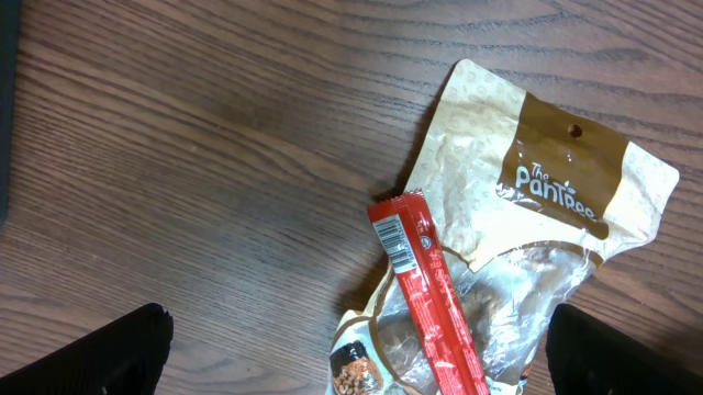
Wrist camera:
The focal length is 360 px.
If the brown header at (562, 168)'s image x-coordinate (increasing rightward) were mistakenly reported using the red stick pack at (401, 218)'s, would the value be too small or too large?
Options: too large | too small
too small
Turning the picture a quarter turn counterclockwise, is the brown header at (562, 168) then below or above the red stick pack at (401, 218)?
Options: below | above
above
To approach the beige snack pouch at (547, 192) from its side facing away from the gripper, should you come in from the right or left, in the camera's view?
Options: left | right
right
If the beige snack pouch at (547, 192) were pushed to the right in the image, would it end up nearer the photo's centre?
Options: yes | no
no
